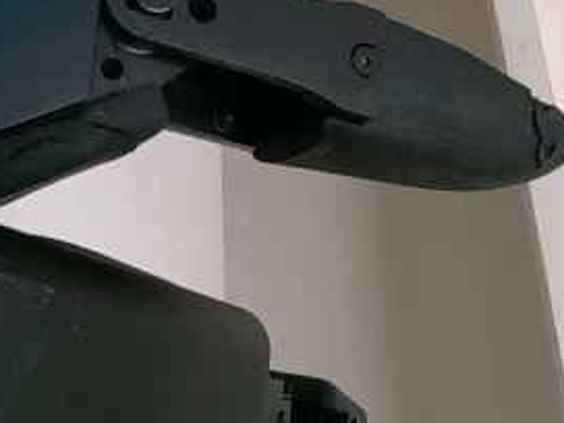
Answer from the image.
Give me the depth of point [341, 204]. No need to be exact. Write numbers in words.
Twenty-seven inches.
how far between point [388, 235] and point [341, 204]
No need to be exact. Write numbers in words.
Two inches.
please estimate depth for point [330, 195]
No need to be exact. Write numbers in words.
Twenty-seven inches.
farther from camera: point [484, 347] or point [86, 202]?
Point [484, 347].
From point [388, 320], how far is point [330, 195]? No need to be exact. Write numbers in words.
Four inches.
Could you estimate how far point [388, 320] is from the camera? No need to be exact. Write numbers in words.
Twenty-six inches.
Checking: how far is point [274, 235] from my camera right now? No need to be exact. Write numbers in words.
Twenty-eight inches.
What is the true 3D distance from point [484, 347] to point [86, 202]? No need to be exact. Write numbers in words.
Thirteen inches.
